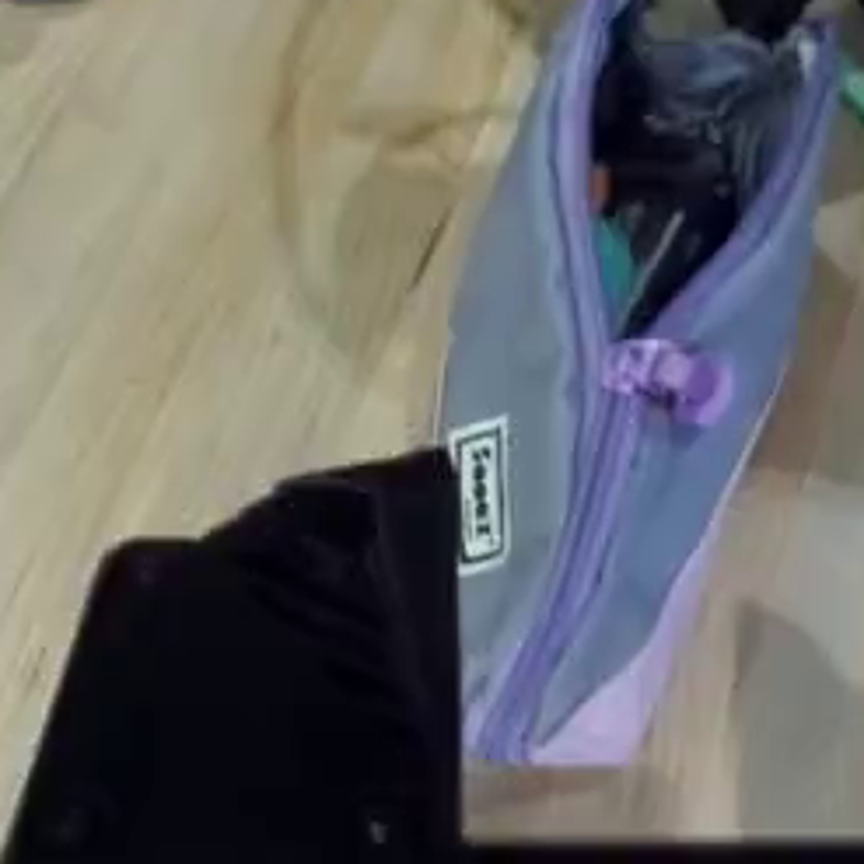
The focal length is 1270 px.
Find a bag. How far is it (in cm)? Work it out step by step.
Position in the image: (683, 208)
Endpoints: (476, 754), (720, 35)
Apparent span = sqrt((720 - 476)^2 + (754 - 35)^2) = 759 px
Actual span: about 22.6 cm
Distance from the camera = focal length * actual span / apparent span = 1270 * 22.6 / 759 = 37.8 cm
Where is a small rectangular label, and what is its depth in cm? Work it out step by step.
Position in the image: (480, 438)
Endpoints: (477, 425), (483, 569)
Apparent span = sqrt((483 - 477)^2 + (569 - 425)^2) = 144 px
Actual span: about 3.8 cm
Distance from the camera = focal length * actual span / apparent span = 1270 * 3.8 / 144 = 33.5 cm
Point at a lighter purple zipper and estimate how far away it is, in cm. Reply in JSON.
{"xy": [620, 379], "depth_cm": 29.9}
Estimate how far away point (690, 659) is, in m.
0.373
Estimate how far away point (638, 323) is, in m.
0.370
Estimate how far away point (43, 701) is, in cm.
36.2
